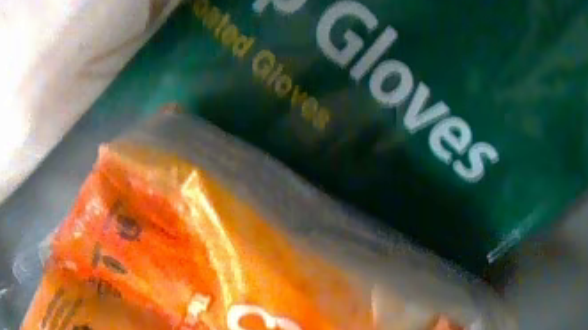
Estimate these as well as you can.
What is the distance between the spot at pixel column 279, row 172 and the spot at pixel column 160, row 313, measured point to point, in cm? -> 3.1 cm
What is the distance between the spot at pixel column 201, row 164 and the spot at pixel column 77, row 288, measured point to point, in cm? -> 3.5 cm
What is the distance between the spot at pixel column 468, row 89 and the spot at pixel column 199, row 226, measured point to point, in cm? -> 4.7 cm
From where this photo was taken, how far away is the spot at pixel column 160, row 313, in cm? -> 9.7 cm
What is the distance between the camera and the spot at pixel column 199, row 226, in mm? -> 86 mm
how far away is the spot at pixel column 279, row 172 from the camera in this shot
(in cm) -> 9.5 cm
